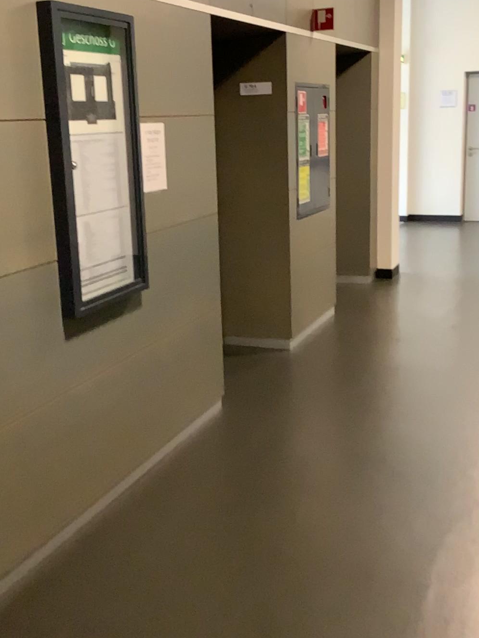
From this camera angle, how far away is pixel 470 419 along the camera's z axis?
3.99 meters

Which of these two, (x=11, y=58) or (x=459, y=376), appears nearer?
(x=11, y=58)

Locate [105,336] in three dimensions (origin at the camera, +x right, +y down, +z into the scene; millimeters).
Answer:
(-542, 68, 3137)

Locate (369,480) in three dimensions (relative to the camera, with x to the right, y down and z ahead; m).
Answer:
(0.57, 0.70, 3.42)

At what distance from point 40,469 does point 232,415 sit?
4.93 ft

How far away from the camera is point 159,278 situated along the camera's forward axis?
3.51 metres

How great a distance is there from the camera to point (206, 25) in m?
3.78

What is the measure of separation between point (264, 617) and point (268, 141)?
10.4 ft

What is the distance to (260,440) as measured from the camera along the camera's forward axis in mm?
3850

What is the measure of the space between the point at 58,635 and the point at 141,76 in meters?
2.15

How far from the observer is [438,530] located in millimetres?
3013

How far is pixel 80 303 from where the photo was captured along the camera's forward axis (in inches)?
116

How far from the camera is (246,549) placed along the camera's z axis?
294cm

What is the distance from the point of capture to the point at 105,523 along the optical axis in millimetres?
3133

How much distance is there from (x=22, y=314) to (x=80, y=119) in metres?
0.78

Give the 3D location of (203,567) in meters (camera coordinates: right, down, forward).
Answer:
(-0.13, 0.89, 2.84)

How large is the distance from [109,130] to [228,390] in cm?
196

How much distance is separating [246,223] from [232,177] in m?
0.32

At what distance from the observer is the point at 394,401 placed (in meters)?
4.28
